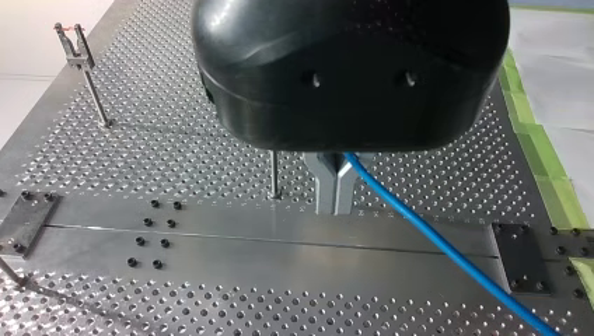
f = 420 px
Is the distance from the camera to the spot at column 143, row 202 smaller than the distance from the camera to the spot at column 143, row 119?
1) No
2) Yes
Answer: 2
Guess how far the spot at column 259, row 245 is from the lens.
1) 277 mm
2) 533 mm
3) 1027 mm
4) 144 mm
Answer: 2
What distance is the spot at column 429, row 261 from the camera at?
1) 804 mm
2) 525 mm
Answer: 2
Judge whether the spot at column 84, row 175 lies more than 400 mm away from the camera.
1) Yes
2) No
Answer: 1
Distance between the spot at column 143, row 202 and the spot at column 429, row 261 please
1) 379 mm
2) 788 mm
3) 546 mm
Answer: 1
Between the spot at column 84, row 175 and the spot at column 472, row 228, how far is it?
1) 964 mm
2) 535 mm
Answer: 2
